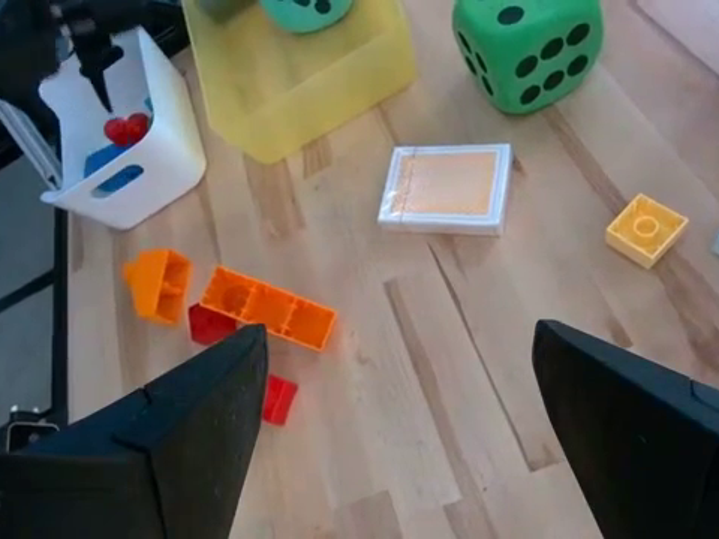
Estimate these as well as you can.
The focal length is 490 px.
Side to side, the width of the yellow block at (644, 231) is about 34 mm.
